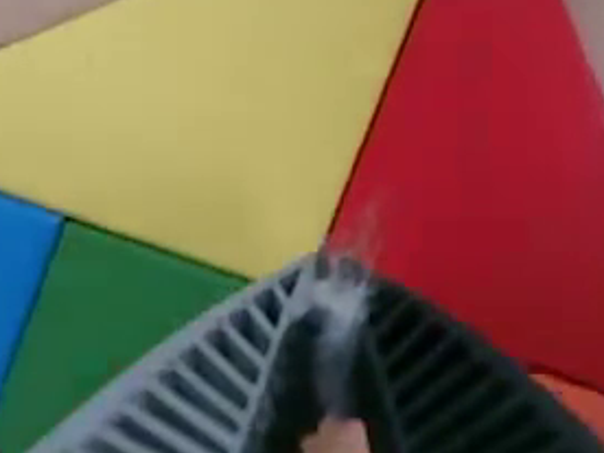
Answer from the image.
The direct distance between pixel (559, 246) and the large yellow triangle at pixel (191, 90) works out to 5.9 cm.
The direct distance between pixel (495, 248) and the large red triangle at pixel (508, 145) works out to 1.5 cm.
The direct distance between pixel (191, 3) and pixel (38, 259) works out to 4.2 cm.
The direct distance between pixel (268, 384) and pixel (572, 388) works out to 6.3 cm.
The large red triangle at pixel (508, 145) appears at a camera distance of 14.4 cm.
Depth comparison of pixel (191, 3) and pixel (530, 443): the farther is pixel (191, 3).
The camera sees the large yellow triangle at pixel (191, 90) at a depth of 14.1 cm.
